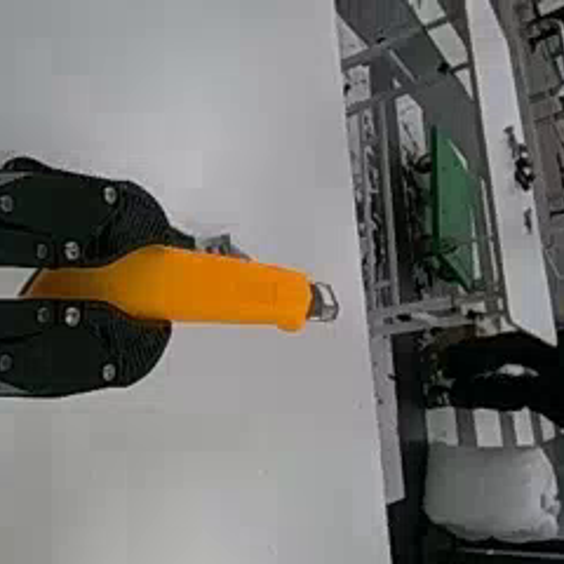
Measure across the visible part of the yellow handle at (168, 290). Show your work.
Physical size ≈ 2.9 cm
Opposite edges: (166, 318), (172, 247)
Size in the image = √((172 − 166)² + (318 − 247)²) = 71 px
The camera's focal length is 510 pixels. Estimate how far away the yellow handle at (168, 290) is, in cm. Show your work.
Depth = focal length × physical size ÷ size in the image = 510 × 2.9 ÷ 71 = 20.8 cm
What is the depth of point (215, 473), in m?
0.35
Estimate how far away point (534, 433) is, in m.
4.28
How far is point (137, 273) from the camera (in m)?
0.20
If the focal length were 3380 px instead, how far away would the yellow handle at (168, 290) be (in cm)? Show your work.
Depth = focal length × physical size ÷ size in the image = 3380 × 2.9 ÷ 71 = 138.1 cm
